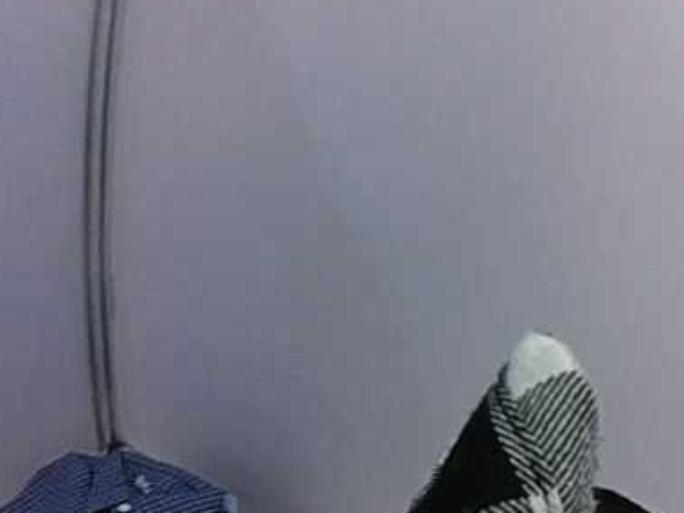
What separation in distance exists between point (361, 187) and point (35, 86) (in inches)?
16.47

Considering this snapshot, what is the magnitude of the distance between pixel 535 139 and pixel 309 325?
11.92 inches

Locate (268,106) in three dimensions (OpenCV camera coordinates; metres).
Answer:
(-0.077, -0.154, 0.625)

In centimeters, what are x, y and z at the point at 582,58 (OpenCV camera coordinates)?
(18.8, -16.4, 45.6)

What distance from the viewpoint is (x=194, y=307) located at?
0.736 m

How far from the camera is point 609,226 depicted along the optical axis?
47.1 centimetres

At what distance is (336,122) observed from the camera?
1.929 feet

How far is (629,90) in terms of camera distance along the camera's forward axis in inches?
17.36

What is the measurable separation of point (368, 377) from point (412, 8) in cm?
36.1

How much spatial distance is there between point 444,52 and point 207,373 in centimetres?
47.1

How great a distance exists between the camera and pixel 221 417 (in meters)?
0.750

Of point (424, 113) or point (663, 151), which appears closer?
point (663, 151)

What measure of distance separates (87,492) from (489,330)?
1.588 feet

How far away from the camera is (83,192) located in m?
0.776

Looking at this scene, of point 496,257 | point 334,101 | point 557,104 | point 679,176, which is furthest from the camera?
point 334,101

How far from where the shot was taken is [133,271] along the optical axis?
2.582 ft

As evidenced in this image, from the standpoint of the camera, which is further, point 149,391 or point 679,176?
point 149,391

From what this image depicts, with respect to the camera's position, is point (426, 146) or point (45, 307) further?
point (45, 307)

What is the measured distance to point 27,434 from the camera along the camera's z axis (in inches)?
29.89

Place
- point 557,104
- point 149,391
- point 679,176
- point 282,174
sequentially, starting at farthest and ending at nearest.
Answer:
point 149,391 > point 282,174 > point 557,104 > point 679,176

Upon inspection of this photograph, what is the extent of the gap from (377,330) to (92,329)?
0.456 metres

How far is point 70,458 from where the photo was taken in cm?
68.9

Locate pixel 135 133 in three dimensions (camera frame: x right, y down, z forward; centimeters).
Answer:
(-25.8, -15.5, 73.8)
